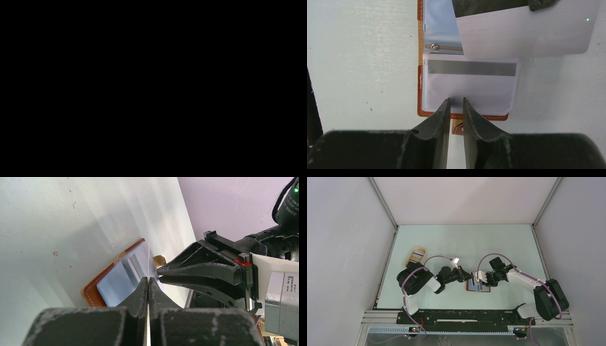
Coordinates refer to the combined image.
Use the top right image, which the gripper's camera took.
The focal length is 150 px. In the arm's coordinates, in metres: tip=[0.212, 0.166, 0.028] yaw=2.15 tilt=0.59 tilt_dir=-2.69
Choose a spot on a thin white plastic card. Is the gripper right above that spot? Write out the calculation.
Thin white plastic card: pixel (525, 33)
Where the gripper would land: (456, 101)
Gap right in the picture ≈ 0.044 m
Gap up in the picture ≈ 0.063 m
Picture right, in the arm's axes = (cos(yaw), sin(yaw)) = (cos(2.15), sin(2.15)) = (-0.547, 0.837)
Picture up, in the arm's axes = (-sin(yaw), cos(yaw)) = (-0.837, -0.547)
Move = gap right · picture right + gap up · picture up = 0.044 · (-0.547, 0.837) + 0.063 · (-0.837, -0.547) = (-0.077, 0.002) m
New position = tip + move = (0.212, 0.166) + (-0.077, 0.002) = (0.135, 0.168) m
Distance to move = √((-0.077)² + 0.002²) = 0.077 m
Lined up (within 0.02 m)? 0.077 ≥ 0.02, so no
